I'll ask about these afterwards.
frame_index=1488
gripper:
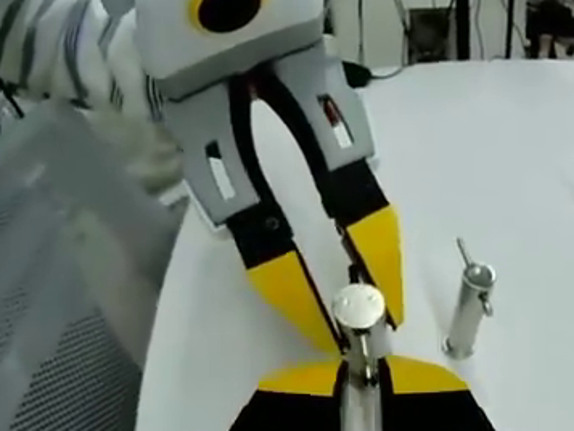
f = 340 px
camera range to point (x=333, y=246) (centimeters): 23.0
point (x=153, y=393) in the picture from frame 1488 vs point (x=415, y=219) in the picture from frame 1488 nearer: point (x=153, y=393) in the picture from frame 1488
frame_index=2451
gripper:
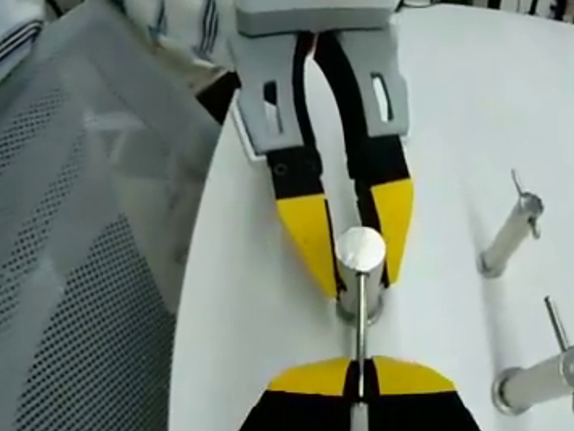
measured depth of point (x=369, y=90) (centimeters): 15.0
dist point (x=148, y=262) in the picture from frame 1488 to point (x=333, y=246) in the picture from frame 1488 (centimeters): 15.2
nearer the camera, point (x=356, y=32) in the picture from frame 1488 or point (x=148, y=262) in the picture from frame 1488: point (x=148, y=262) in the picture from frame 1488
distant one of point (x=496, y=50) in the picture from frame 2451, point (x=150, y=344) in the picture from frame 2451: point (x=496, y=50) in the picture from frame 2451
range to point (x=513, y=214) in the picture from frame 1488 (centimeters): 20.6
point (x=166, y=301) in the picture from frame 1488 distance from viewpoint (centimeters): 22.9
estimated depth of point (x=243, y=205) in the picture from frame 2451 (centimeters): 23.5
